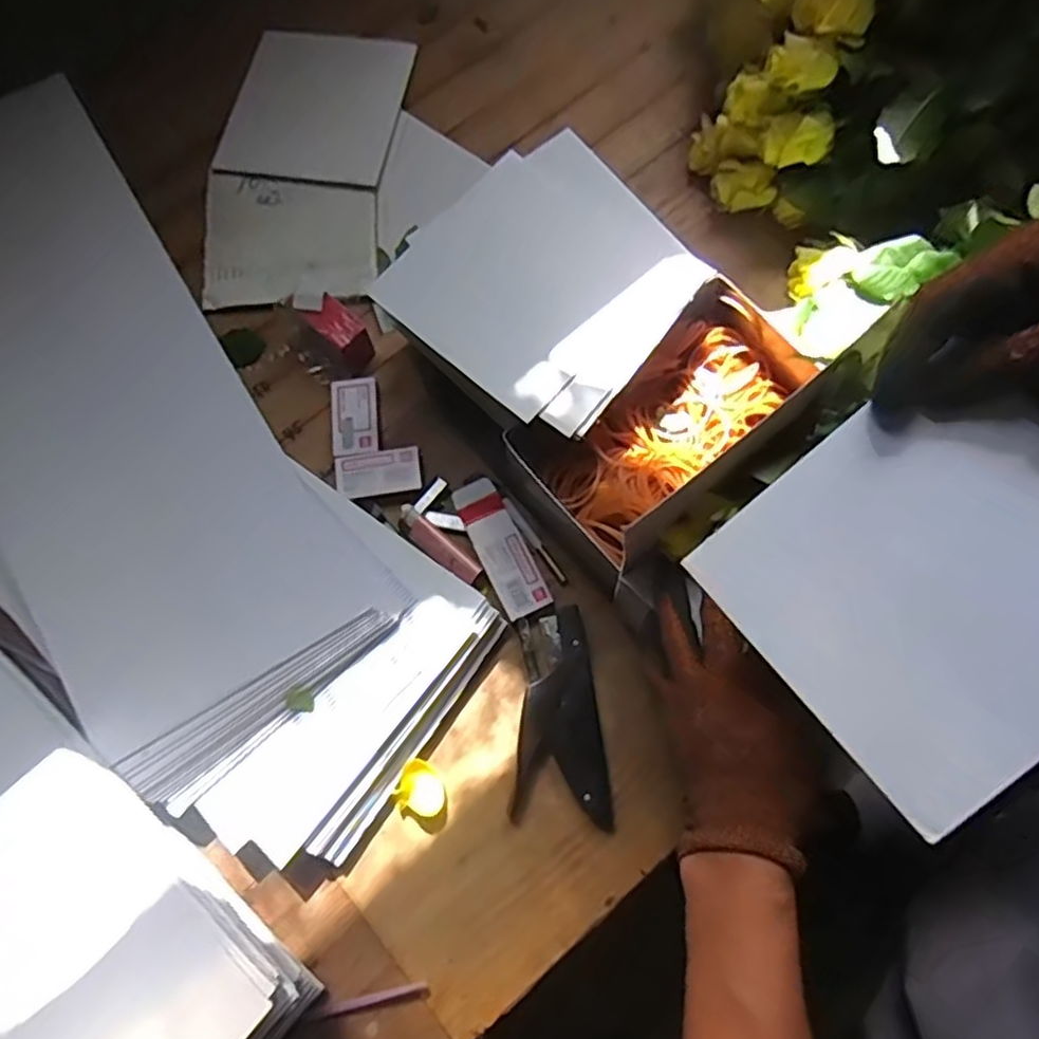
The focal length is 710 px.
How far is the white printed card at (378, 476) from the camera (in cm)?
57.1
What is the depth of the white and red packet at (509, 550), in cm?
55.6
